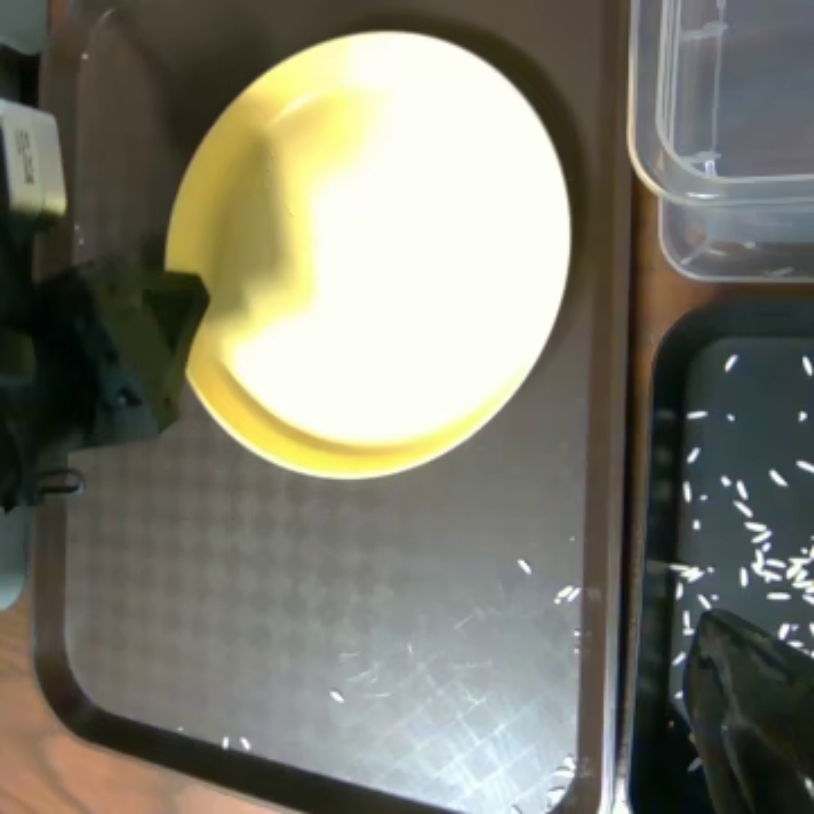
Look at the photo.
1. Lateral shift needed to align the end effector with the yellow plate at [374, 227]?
Just about 1.0in to the right.
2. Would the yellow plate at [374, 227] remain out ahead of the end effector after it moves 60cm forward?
Nope.
